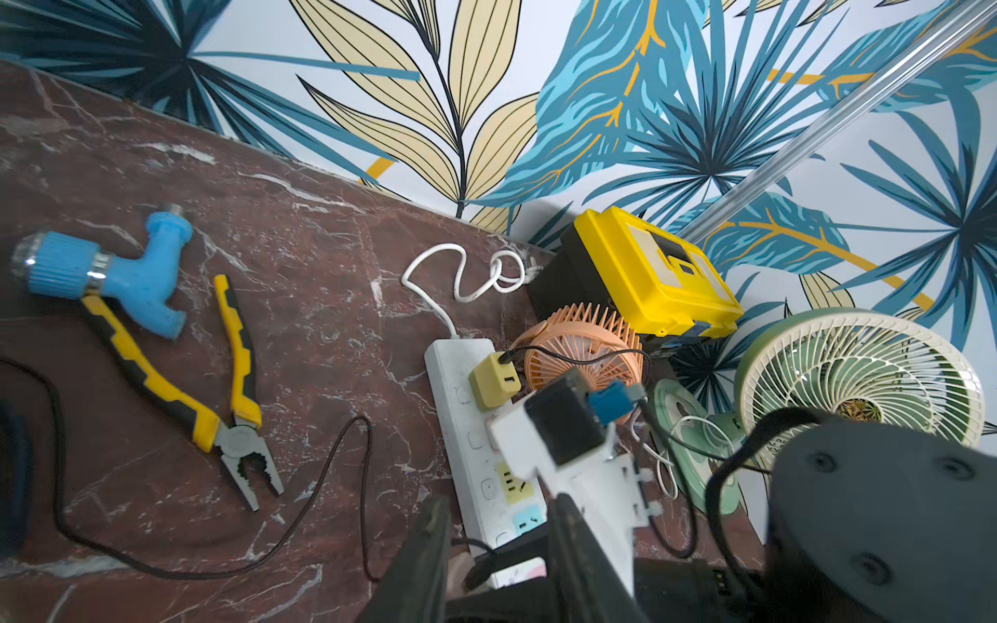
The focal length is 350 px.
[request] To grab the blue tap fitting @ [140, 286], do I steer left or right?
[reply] left
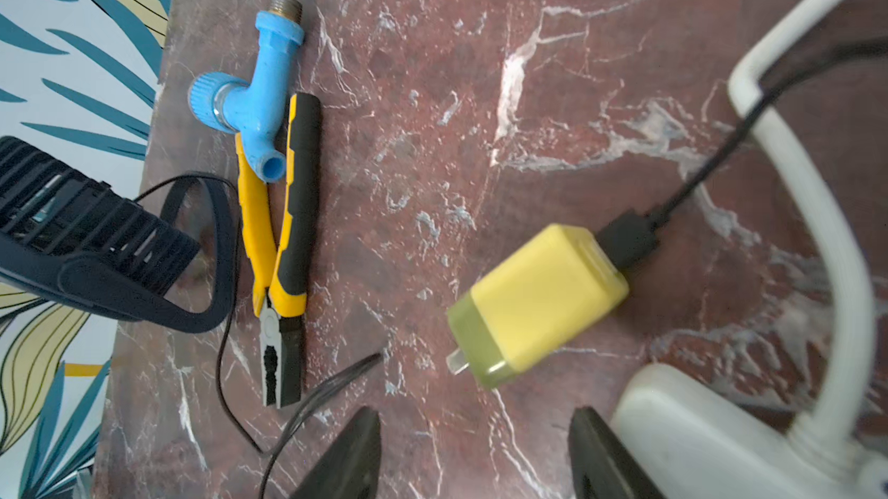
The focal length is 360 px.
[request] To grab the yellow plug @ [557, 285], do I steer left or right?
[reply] right
